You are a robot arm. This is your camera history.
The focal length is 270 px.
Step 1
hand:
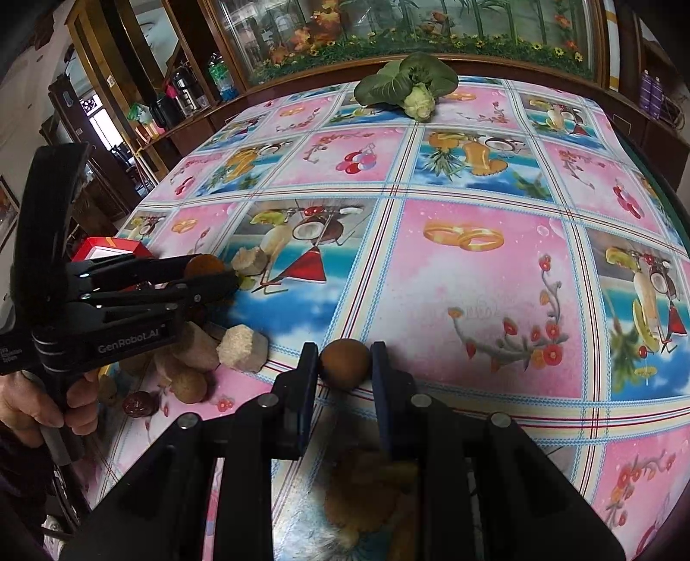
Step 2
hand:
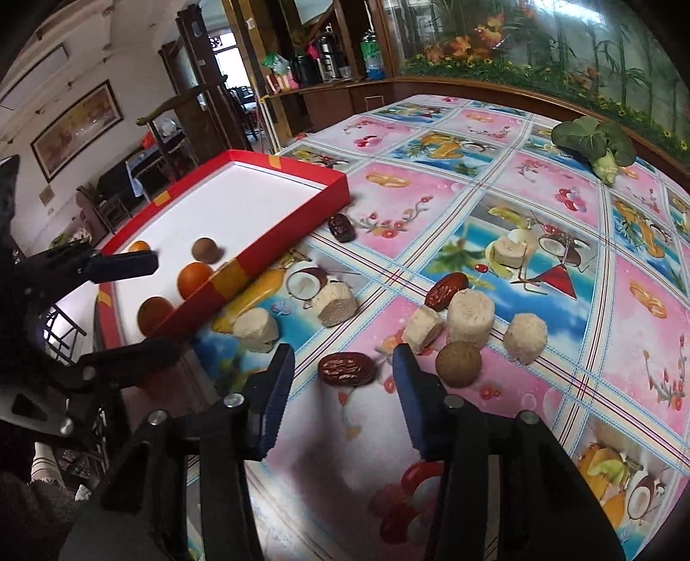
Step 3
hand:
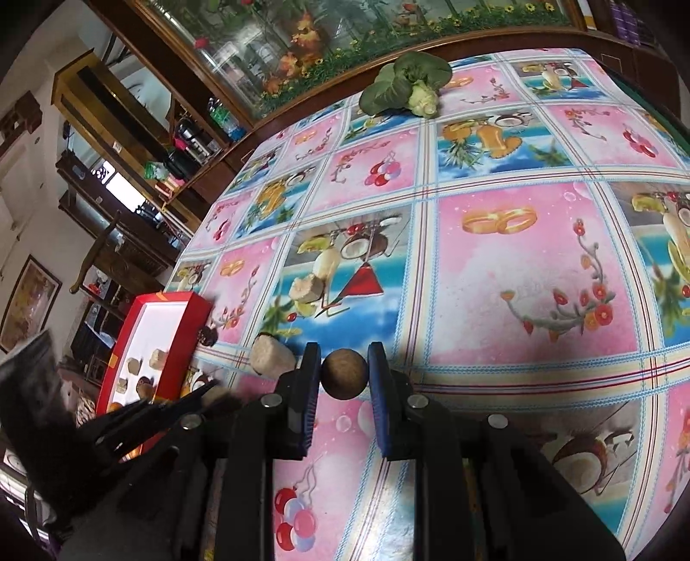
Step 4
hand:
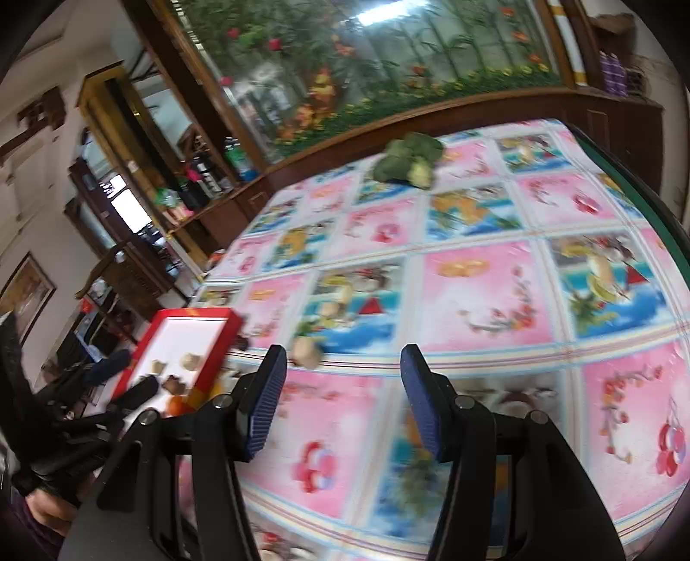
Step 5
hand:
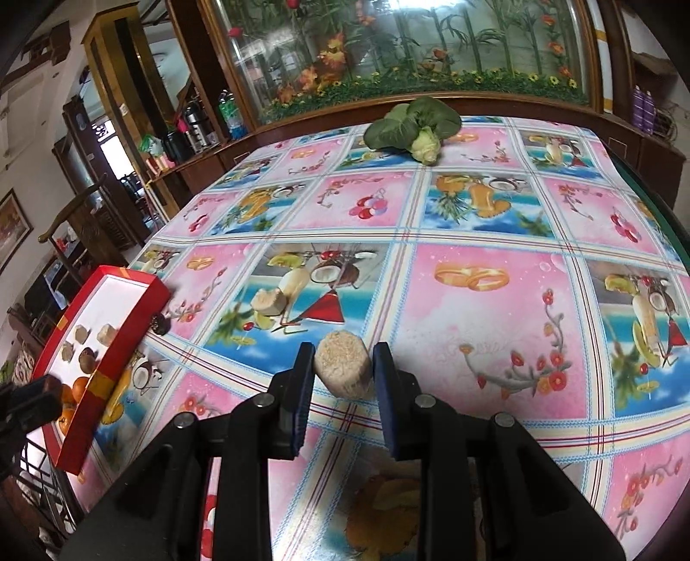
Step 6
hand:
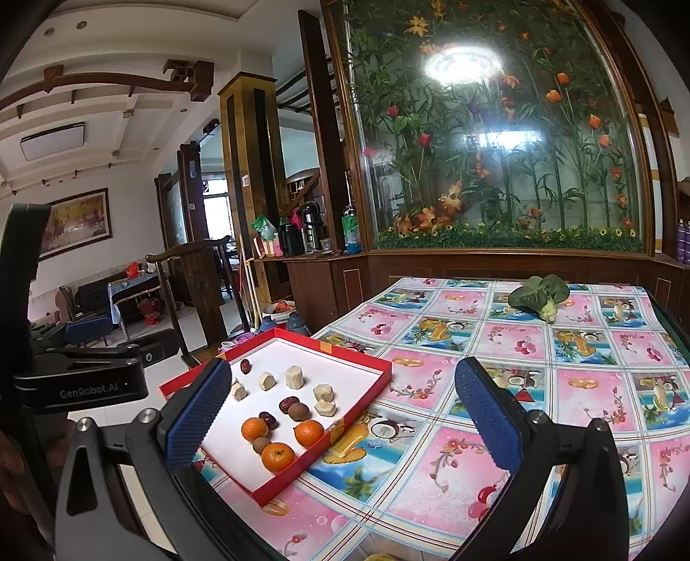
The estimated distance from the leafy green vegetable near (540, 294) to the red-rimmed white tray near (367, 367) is 38 centimeters.
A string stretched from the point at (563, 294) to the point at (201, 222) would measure 395 centimeters.
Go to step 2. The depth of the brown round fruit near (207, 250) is 21 centimeters.
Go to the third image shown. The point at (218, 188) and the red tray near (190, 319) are 152 centimeters apart.
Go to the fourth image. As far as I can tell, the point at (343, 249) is 38 centimeters from the camera.
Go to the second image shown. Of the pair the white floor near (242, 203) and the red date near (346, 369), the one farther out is the white floor.
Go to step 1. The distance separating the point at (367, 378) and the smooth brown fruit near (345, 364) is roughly 2 centimeters.
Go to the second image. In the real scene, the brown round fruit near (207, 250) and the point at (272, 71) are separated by 204 centimeters, point to point.
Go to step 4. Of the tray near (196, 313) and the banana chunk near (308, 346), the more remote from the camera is the tray.
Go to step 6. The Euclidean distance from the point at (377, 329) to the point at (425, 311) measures 14 centimeters.
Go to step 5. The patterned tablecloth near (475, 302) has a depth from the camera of 15 centimeters.
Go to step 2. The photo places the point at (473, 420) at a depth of 6 centimeters.
